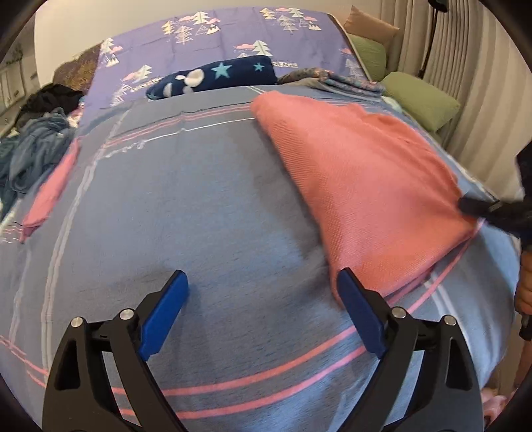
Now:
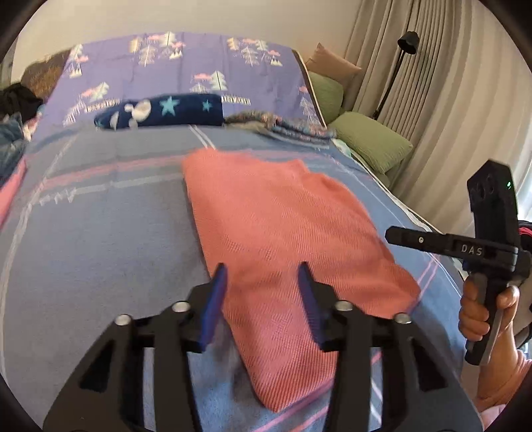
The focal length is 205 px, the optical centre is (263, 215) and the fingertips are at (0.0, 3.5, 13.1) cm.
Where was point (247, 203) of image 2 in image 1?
[320, 128]
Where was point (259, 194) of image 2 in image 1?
[329, 125]
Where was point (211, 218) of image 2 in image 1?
[291, 138]
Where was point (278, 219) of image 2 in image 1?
[349, 140]
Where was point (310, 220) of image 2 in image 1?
[376, 144]
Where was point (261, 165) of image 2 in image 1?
[324, 106]
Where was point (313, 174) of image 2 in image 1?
[370, 115]
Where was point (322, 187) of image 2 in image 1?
[380, 123]
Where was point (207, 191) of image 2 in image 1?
[283, 121]
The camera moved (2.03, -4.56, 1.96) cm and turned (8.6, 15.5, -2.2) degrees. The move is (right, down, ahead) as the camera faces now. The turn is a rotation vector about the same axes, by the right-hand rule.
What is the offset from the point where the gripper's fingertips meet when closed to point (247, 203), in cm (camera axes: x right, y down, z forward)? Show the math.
Match in image 1: (320, 128)
Lens distortion: too large to triangulate
Depth ~ 18.6 cm
Right of the camera = (x - centre x) * depth / focal length = (247 - 263) * 18.6 / 205 = -1.5 cm
Down from the camera = (y - centre y) * depth / focal length = (203 - 215) * 18.6 / 205 = -1.1 cm
From the fingertips = (right, down, depth) - fingertips = (-1.5, -1.1, 18.6) - (0.0, 3.5, 13.1) = (-1.5, -4.6, 5.5) cm
Between the fingers? no
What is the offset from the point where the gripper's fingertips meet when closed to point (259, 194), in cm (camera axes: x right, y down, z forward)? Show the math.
Match in image 1: (329, 125)
Lens distortion: too large to triangulate
Depth ~ 20.3 cm
Right of the camera = (x - centre x) * depth / focal length = (259 - 263) * 20.3 / 205 = -0.4 cm
Down from the camera = (y - centre y) * depth / focal length = (194 - 215) * 20.3 / 205 = -2.1 cm
From the fingertips = (right, down, depth) - fingertips = (-0.4, -2.1, 20.3) - (0.0, 3.5, 13.1) = (-0.4, -5.6, 7.2) cm
Between the fingers? no
